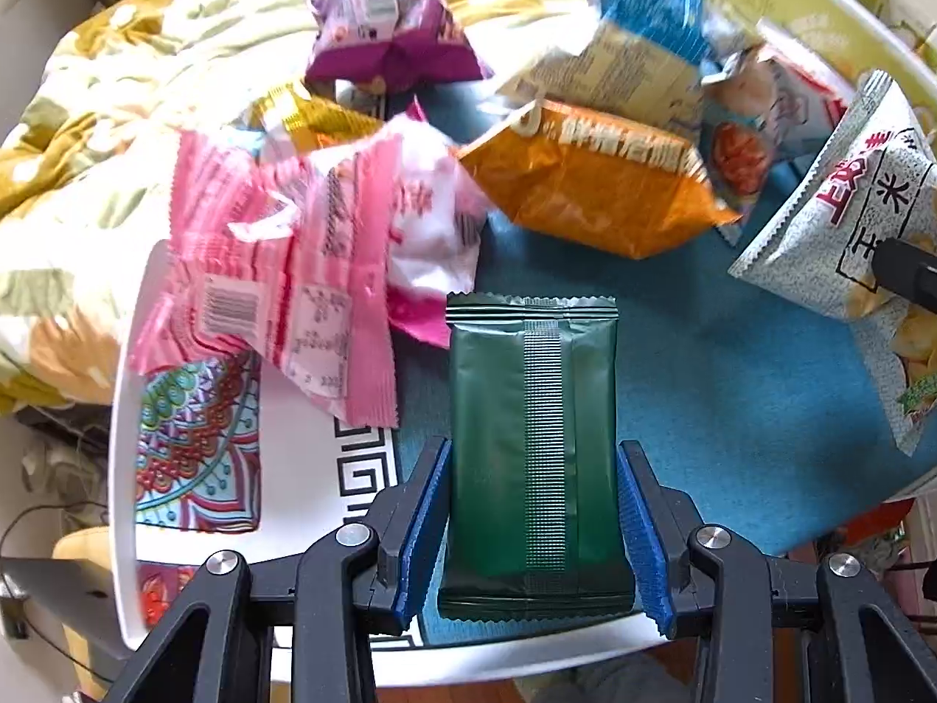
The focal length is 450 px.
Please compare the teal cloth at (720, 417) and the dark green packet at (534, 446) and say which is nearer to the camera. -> It looks like the dark green packet is nearer.
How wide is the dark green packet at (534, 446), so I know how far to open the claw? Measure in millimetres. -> Roughly 41 mm.
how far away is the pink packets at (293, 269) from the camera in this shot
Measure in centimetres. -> Estimated at 13.7 cm.
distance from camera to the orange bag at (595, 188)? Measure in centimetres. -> Maybe 16.5 cm.
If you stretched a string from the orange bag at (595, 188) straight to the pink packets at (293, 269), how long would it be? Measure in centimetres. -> It comes to 11.4 cm.
